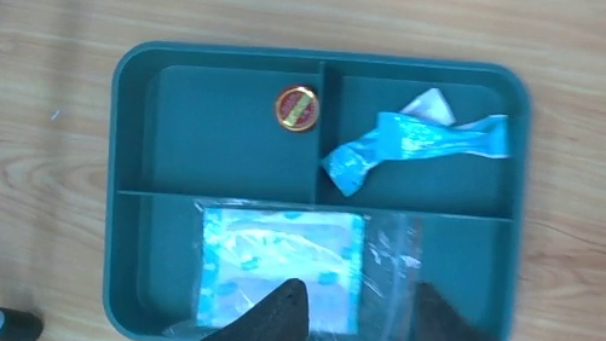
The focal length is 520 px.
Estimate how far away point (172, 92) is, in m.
0.289
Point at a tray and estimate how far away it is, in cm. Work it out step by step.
Position in the image: (202, 145)
Endpoints: (108, 189), (521, 211)
Size in pixels = √((521 - 108)² + (211 - 189)²) = 414 px
Real size ≈ 21.5 cm
Depth = focal length · real size / size in pixels = 520 · 21.5 / 414 = 27.0 cm
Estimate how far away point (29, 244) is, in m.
0.298
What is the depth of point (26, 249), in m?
0.298
